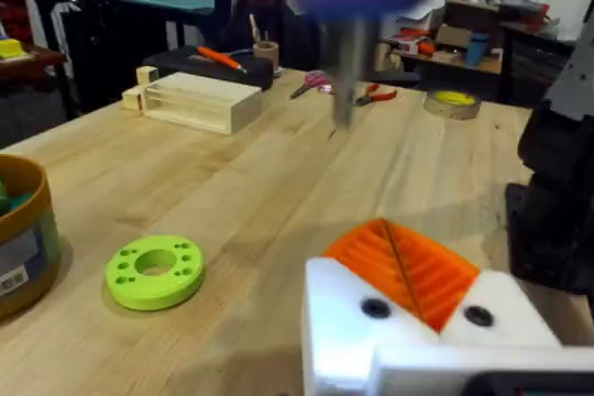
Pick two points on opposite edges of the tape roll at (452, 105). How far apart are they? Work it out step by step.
Real size ≈ 10.1 cm
Opposite edges: (426, 98), (477, 111)
Size in the image = √((477 - 426)² + (111 - 98)²) = 53 px
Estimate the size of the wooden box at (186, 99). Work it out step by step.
Real size ≈ 20.7 cm
Opposite edges: (144, 91), (259, 114)
Size in the image = √((259 - 144)² + (114 - 91)²) = 117 px
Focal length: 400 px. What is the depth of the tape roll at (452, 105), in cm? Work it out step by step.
Distance from the camera = focal length × real size / size in the image = 400 × 10.1 / 53 = 76.2 cm
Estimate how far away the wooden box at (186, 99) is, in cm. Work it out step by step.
Distance from the camera = focal length × real size / size in the image = 400 × 20.7 / 117 = 70.8 cm
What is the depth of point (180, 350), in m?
0.323
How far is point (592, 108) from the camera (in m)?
0.350
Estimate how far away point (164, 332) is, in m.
0.335
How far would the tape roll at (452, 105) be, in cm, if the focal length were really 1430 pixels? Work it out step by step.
Distance from the camera = focal length × real size / size in the image = 1430 × 10.1 / 53 = 272.5 cm
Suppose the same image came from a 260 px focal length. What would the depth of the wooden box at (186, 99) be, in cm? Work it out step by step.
Distance from the camera = focal length × real size / size in the image = 260 × 20.7 / 117 = 46.0 cm
